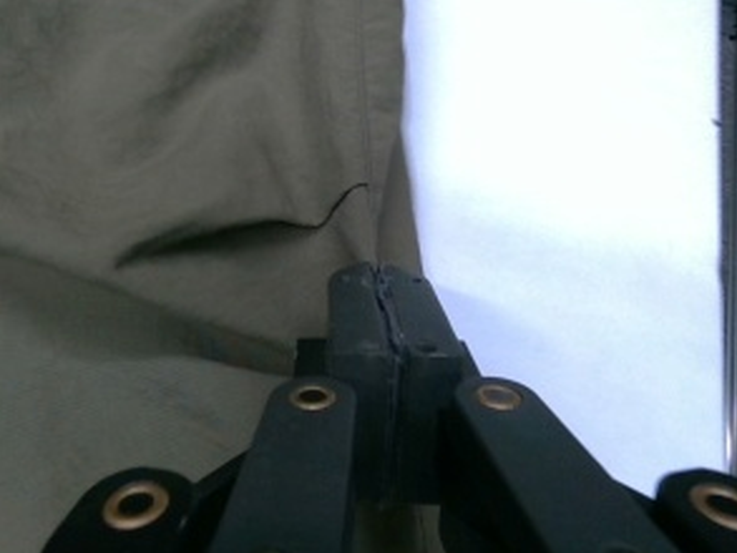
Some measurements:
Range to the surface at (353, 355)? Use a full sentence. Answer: The z-distance from the camera to the surface at (353, 355) is 7.8 cm.
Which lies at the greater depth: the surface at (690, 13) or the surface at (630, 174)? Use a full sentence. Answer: Between the surface at (690, 13) and the surface at (630, 174), the more distant from the lens is the surface at (690, 13).
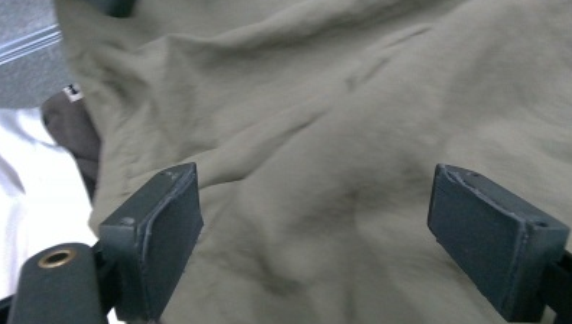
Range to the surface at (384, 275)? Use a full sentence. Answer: The z-distance from the camera to the surface at (384, 275) is 13.1 cm.
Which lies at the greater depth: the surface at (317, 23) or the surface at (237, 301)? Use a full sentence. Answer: Between the surface at (317, 23) and the surface at (237, 301), the more distant from the lens is the surface at (317, 23).
